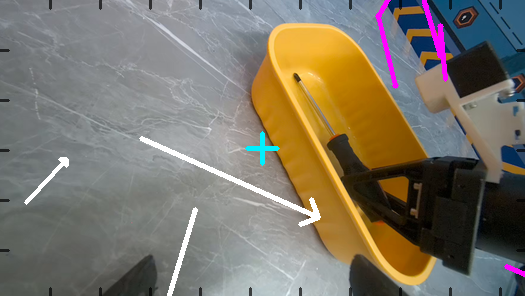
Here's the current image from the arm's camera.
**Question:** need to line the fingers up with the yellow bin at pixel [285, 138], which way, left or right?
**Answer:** right

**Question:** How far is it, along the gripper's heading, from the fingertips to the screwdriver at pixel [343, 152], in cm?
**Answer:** 14.7

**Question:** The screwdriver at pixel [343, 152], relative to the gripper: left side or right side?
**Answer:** right

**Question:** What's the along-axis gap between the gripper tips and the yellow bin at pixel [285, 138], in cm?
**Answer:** 11.7

